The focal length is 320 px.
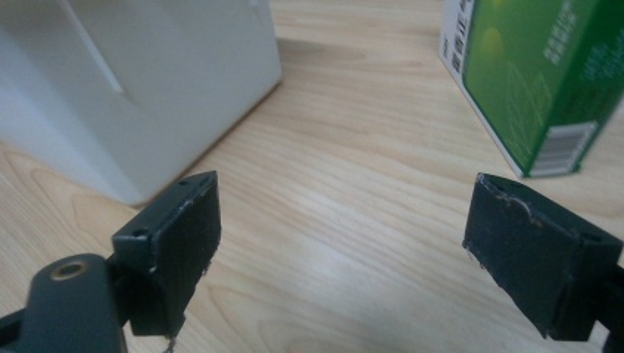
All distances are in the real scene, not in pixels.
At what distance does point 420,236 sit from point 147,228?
4.80 inches

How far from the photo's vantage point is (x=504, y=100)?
16.7 centimetres

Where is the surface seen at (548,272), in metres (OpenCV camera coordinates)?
(0.050, 0.020, 0.066)

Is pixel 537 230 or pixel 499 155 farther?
pixel 499 155

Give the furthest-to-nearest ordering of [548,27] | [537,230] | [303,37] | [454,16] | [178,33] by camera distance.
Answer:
1. [303,37]
2. [454,16]
3. [178,33]
4. [548,27]
5. [537,230]

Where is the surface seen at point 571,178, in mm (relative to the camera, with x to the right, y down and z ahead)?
(131, 1, 160)

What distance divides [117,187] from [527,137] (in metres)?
0.210

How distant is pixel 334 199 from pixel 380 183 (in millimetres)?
27

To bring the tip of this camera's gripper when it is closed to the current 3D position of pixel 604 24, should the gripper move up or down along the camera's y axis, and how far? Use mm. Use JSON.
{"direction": "up", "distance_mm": 58}

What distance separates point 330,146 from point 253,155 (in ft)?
0.163

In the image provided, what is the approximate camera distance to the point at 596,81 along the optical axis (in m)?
0.123

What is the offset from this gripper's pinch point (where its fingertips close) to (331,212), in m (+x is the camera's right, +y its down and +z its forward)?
(0.002, 0.012, 0.055)

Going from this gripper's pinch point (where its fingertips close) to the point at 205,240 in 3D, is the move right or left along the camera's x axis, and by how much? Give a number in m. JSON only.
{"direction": "left", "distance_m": 0.037}

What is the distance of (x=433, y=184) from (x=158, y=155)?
15.2 centimetres

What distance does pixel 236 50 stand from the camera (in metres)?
0.207

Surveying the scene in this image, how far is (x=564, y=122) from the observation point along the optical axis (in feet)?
0.447

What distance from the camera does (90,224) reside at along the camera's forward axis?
0.186 meters

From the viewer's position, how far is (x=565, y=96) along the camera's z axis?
12.7 cm

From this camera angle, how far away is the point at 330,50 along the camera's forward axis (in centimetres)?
29.5

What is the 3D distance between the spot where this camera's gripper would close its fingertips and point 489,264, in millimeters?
50

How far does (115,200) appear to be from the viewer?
0.645 feet

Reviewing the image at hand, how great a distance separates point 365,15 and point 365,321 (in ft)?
1.039

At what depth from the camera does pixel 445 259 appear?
0.140 meters

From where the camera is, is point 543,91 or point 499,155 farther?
point 499,155

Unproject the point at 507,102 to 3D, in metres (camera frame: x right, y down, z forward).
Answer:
(0.102, -0.039, 0.165)

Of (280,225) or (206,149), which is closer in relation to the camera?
(280,225)

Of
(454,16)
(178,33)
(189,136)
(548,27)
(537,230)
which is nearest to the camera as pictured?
(537,230)
